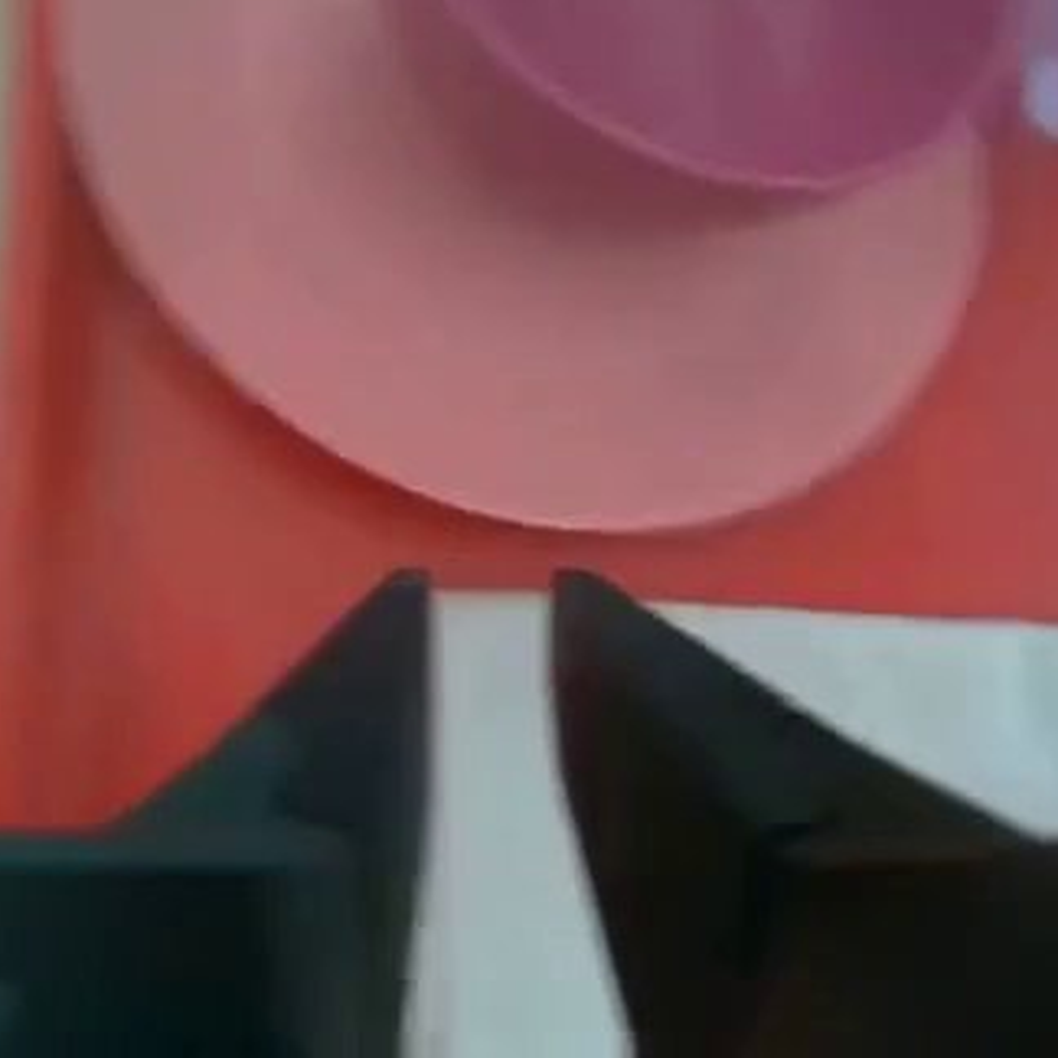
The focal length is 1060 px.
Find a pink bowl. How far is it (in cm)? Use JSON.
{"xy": [742, 31], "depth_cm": 27.4}
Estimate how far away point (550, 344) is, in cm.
26.4
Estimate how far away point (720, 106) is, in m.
0.264
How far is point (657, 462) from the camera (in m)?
0.258
